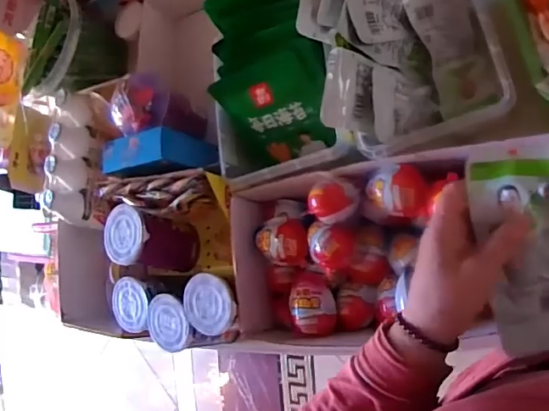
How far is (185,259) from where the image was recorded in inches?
26.87

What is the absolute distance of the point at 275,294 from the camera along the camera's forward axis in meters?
0.624

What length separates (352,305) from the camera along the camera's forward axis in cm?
56.0

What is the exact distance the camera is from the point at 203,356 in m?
1.769

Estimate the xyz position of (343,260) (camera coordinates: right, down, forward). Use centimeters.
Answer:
(7.2, 5.8, 55.7)

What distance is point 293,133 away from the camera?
0.595 metres

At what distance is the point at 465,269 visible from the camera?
1.132ft

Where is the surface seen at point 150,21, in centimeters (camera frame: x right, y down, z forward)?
(-20.9, -26.9, 78.0)

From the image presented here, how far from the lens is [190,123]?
75.5 centimetres

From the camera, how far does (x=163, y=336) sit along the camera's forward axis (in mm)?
630

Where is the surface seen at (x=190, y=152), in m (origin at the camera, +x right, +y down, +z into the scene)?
(-0.105, -0.060, 0.640)

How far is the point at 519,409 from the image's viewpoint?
0.265 meters
